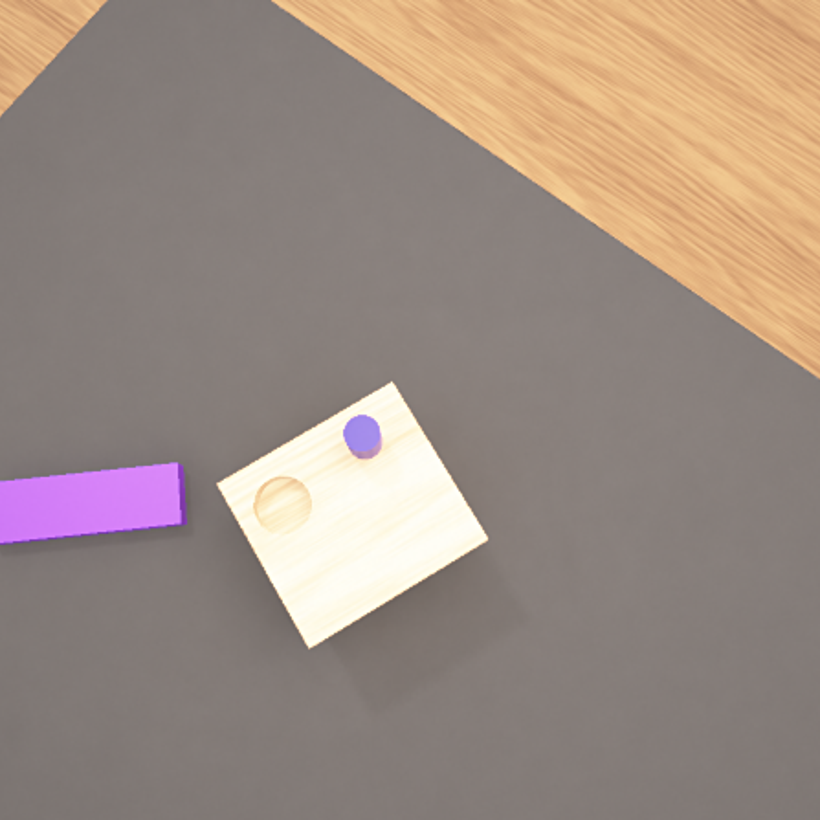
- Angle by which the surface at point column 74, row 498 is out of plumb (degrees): 90°
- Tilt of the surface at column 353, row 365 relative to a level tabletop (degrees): 0°
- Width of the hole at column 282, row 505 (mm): 20 mm
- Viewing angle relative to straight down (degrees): 12°
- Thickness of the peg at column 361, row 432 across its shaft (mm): 12 mm
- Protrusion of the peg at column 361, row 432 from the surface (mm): 18 mm
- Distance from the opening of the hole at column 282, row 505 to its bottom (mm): 8 mm
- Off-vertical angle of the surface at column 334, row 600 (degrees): 90°
